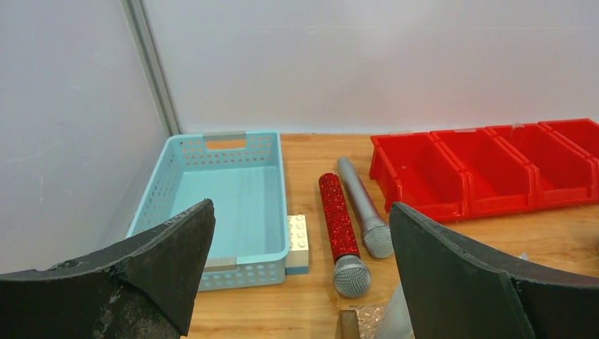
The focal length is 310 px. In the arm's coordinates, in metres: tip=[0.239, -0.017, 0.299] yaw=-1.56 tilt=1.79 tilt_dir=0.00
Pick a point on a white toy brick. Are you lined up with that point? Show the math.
White toy brick: pixel (298, 257)
Spot straight below the gripper: below the picture
Error right in the picture ≈ -0.008 m
Error up in the picture ≈ 0.150 m
Picture right, in the arm's axes = (cos(yaw), sin(yaw)) = (cos(-1.56), sin(-1.56)) = (0.011, -1.000)
Picture up, in the arm's axes = (-sin(yaw), cos(yaw)) = (1.000, 0.011)
Move = error right × picture right + error up × picture up = -0.008 × (0.011, -1.000) + 0.150 × (1.000, 0.011) = (0.150, 0.010) m
Goal = tip + move = (0.239, -0.017) + (0.150, 0.010) = (0.389, -0.007) m
Distance to move = √(0.150² + 0.010²) = 0.150 m
Lined up (within 0.02 m)? 0.150 ≥ 0.02, so no
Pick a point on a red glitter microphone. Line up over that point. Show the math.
Red glitter microphone: pixel (350, 273)
Spot straight below the gripper: below the picture
Error right in the picture ≈ 0.059 m
Error up in the picture ≈ 0.122 m
Picture right, in the arm's axes = (cos(yaw), sin(yaw)) = (cos(-1.56), sin(-1.56)) = (0.011, -1.000)
Picture up, in the arm's axes = (-sin(yaw), cos(yaw)) = (1.000, 0.011)
Move = error right × picture right + error up × picture up = 0.059 × (0.011, -1.000) + 0.122 × (1.000, 0.011) = (0.123, -0.058) m
Goal = tip + move = (0.239, -0.017) + (0.123, -0.058) = (0.362, -0.075) m
Distance to move = √(0.123² + (-0.058)²) = 0.136 m
Lined up to begin with (within 0.02 m)? 0.136 ≥ 0.02, so no
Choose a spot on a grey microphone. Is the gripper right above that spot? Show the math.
Grey microphone: pixel (373, 225)
Spot straight below the gripper: below the picture
Error right in the picture ≈ 0.103 m
Error up in the picture ≈ 0.205 m
Picture right, in the arm's axes = (cos(yaw), sin(yaw)) = (cos(-1.56), sin(-1.56)) = (0.011, -1.000)
Picture up, in the arm's axes = (-sin(yaw), cos(yaw)) = (1.000, 0.011)
Move = error right × picture right + error up × picture up = 0.103 × (0.011, -1.000) + 0.205 × (1.000, 0.011) = (0.206, -0.101) m
Goal = tip + move = (0.239, -0.017) + (0.206, -0.101) = (0.445, -0.118) m
Distance to move = √(0.206² + (-0.101)²) = 0.229 m
Lined up (within 0.02 m)? 0.229 ≥ 0.02, so no
